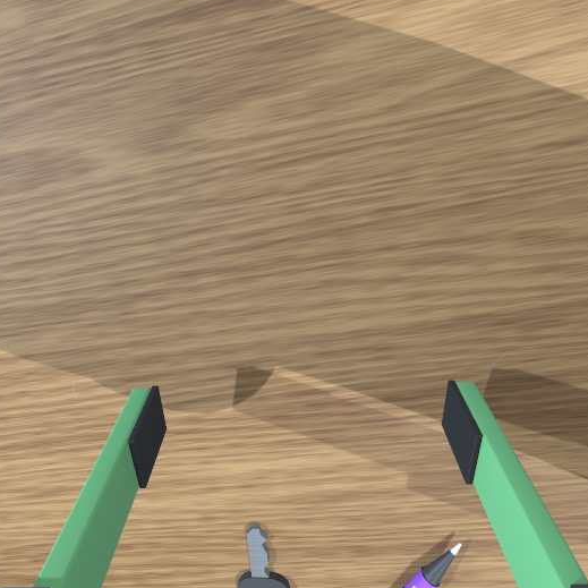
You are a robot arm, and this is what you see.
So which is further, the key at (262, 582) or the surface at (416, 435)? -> The key at (262, 582)
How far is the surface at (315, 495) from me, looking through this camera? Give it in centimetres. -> 18.3 centimetres
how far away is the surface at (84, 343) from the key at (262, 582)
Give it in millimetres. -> 127 millimetres
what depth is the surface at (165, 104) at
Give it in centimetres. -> 14.5 centimetres
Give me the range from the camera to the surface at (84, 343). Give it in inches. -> 6.9 inches
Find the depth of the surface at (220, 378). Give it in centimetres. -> 17.2 centimetres
